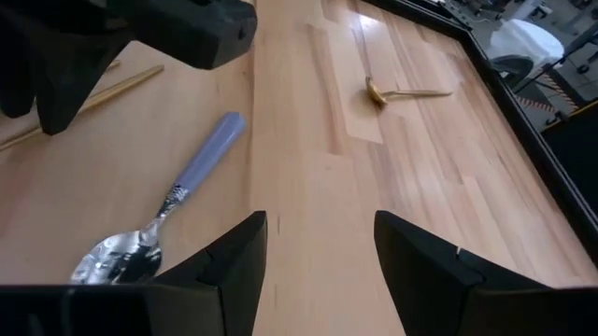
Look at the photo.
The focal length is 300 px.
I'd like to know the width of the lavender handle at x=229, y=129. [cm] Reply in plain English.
Side to side, the width of the lavender handle at x=229, y=129 is about 1.6cm.

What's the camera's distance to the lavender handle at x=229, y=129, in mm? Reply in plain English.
The lavender handle at x=229, y=129 has a depth from the camera of 231mm.

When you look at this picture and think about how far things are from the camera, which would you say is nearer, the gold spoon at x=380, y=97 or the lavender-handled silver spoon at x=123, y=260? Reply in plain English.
Of the gold spoon at x=380, y=97 and the lavender-handled silver spoon at x=123, y=260, the shallower in depth is the lavender-handled silver spoon.

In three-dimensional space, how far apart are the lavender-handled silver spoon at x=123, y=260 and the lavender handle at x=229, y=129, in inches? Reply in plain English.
Taking depth into account, the lavender-handled silver spoon at x=123, y=260 and the lavender handle at x=229, y=129 are 4.6in apart.

